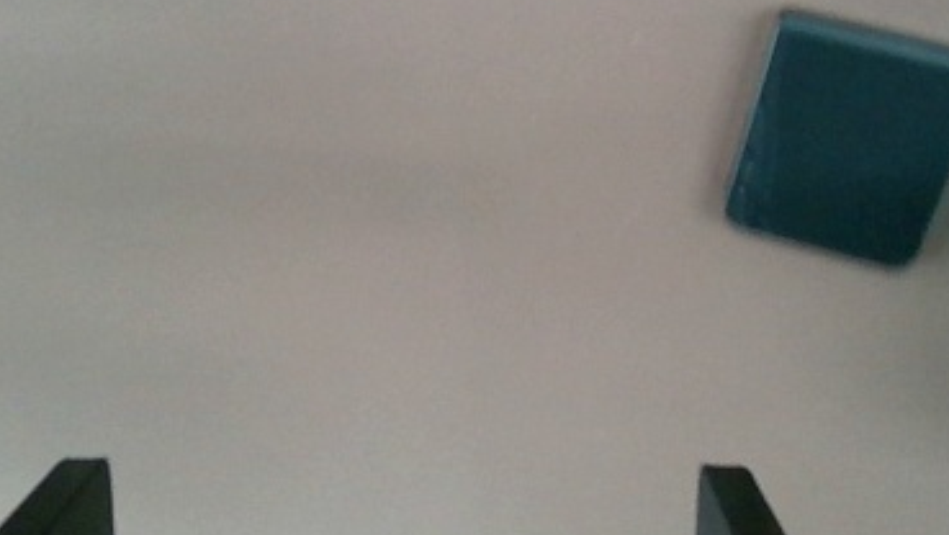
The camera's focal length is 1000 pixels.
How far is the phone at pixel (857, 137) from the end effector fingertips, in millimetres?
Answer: 253
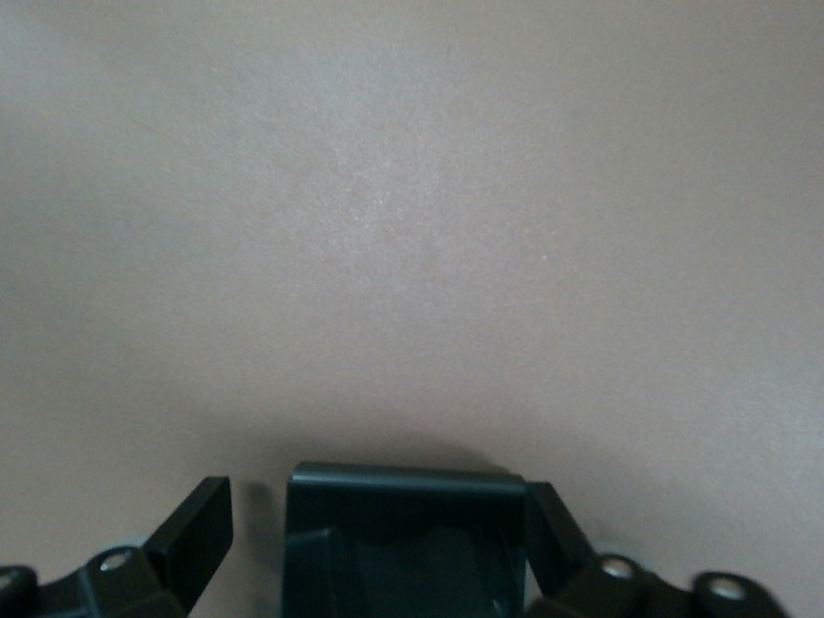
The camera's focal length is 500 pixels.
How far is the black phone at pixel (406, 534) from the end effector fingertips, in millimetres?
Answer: 23
